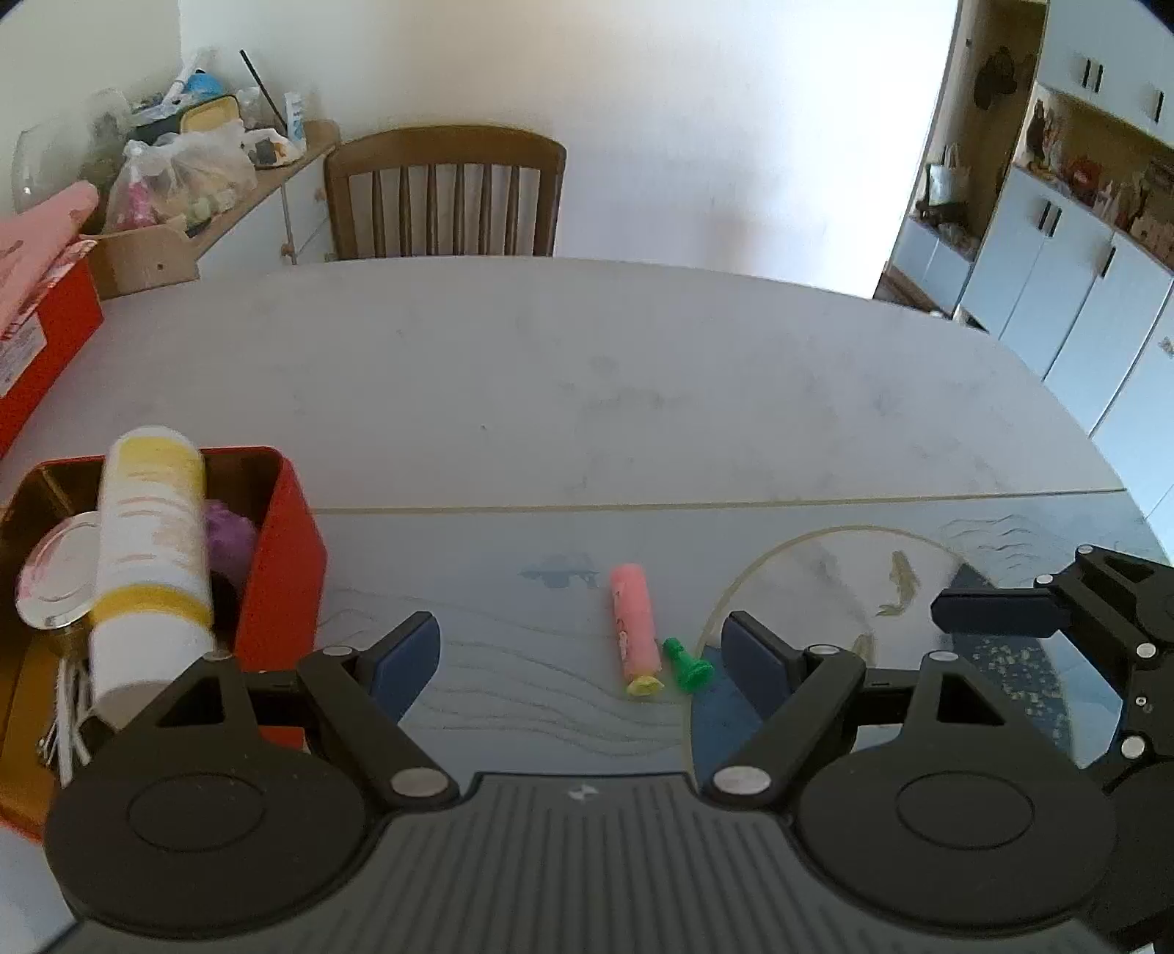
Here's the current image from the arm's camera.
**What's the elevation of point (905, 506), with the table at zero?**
Its height is 0.000 m.

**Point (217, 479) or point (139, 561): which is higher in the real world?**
Point (139, 561) is higher.

